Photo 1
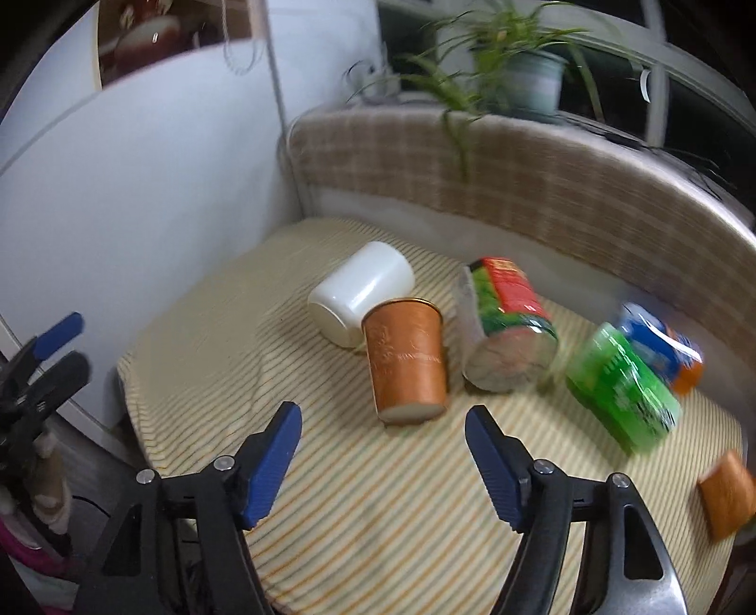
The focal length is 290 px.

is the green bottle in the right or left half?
right
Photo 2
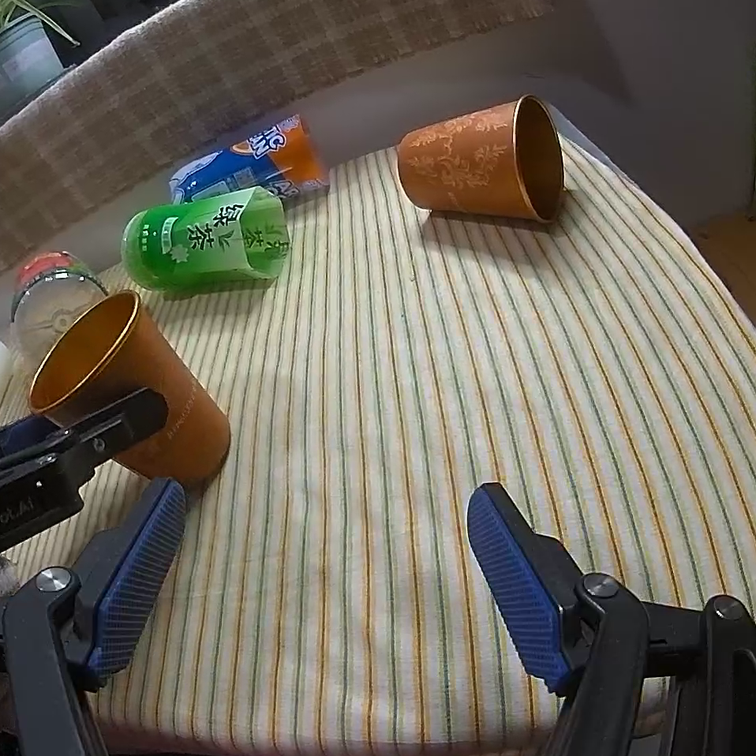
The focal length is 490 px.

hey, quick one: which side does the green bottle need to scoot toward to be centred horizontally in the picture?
right
